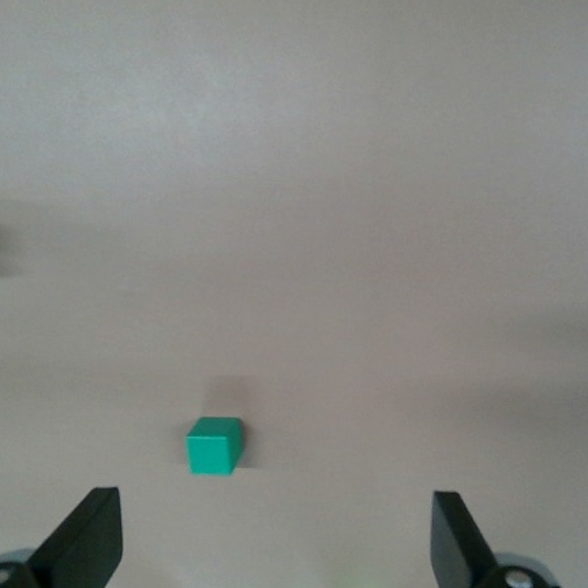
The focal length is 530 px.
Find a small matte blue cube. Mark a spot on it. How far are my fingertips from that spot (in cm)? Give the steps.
Where the fingertips would meet: at (282, 504), depth ≈ 16.4 cm
Small matte blue cube: at (214, 439), depth ≈ 58.5 cm
Ahead = object depth - fingertip depth = 58.5 - 16.4 = 42.1 cm
Right of the fingertips ≈ -10.3 cm
Down from the fingertips ≈ 8.2 cm
Distance = √(ahead² + right² + down²) = √(42.1² + (-10.3)² + 8.2²) = 44.1 cm
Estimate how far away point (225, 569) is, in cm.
68.8
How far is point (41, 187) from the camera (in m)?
0.588
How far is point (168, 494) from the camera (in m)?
0.669
